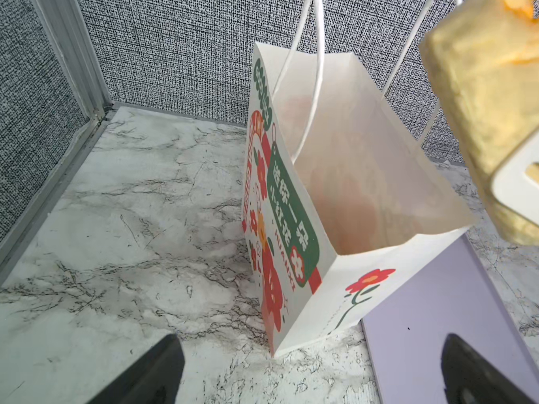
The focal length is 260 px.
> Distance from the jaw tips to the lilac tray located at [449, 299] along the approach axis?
25.4 centimeters
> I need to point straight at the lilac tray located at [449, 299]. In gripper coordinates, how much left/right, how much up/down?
right: 23.5 centimeters, then down: 25.0 centimeters
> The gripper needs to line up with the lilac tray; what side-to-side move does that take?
right: 23.5 centimeters
